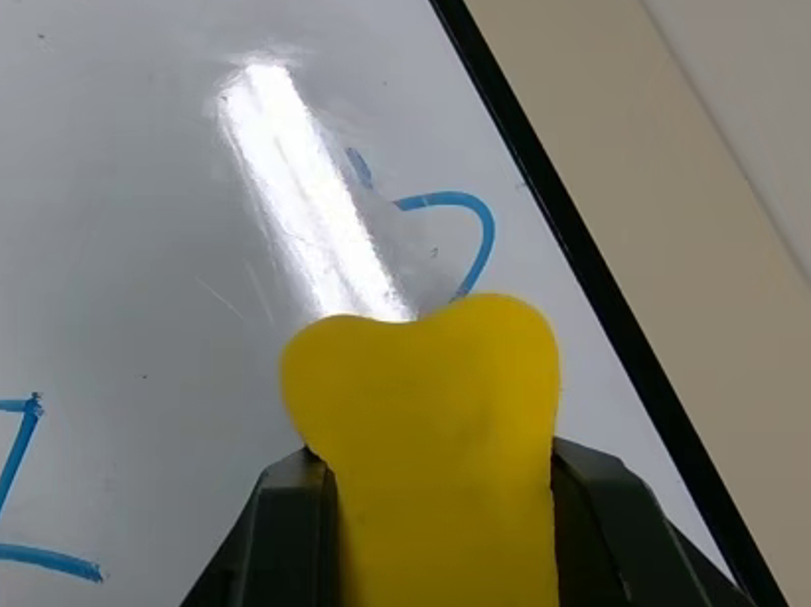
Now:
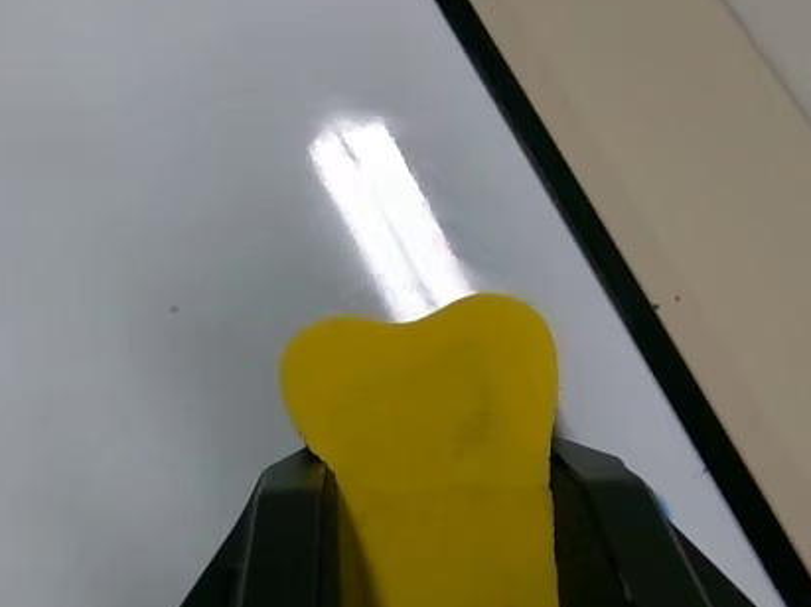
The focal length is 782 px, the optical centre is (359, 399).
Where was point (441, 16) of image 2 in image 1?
out of view
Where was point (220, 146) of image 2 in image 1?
out of view
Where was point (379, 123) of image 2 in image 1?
out of view
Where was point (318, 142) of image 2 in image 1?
out of view
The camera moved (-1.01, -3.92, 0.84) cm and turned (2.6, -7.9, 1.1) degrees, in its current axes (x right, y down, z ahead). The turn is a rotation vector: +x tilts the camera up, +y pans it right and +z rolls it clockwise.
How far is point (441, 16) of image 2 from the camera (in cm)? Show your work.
Match in image 1: out of view, so can't triangulate
Depth ≈ 13.2 cm
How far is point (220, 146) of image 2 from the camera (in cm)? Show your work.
Match in image 1: out of view, so can't triangulate
Depth ≈ 13.4 cm
